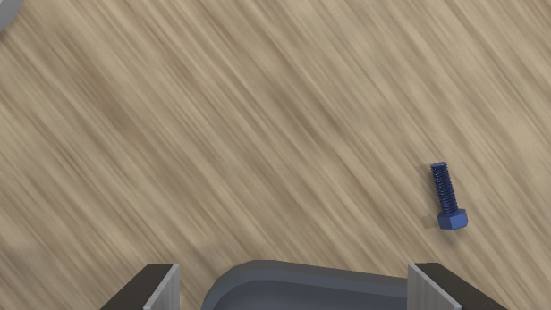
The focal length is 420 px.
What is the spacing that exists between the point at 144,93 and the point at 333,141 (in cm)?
12.0

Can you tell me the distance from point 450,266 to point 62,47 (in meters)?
0.278

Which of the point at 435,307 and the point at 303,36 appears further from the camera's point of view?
the point at 303,36

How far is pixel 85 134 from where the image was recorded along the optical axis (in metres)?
0.259

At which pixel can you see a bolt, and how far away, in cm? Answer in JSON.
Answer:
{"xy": [447, 199], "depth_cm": 25.4}

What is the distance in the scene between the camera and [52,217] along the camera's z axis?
0.858 feet

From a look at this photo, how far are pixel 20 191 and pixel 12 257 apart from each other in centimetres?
4.2

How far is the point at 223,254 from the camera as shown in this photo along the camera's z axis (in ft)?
0.868

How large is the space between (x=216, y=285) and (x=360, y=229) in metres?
0.095

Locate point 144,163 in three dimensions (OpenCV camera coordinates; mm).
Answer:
(-81, 6, 261)

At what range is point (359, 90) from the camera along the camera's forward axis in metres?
0.260

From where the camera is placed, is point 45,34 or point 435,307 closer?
point 435,307

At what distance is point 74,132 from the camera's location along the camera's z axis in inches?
10.20

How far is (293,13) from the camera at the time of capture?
0.845 feet

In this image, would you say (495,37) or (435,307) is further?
(495,37)

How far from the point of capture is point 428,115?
262 mm

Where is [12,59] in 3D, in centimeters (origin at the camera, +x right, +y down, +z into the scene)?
(-16.0, -5.9, 25.6)

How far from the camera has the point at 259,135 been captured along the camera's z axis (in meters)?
0.261
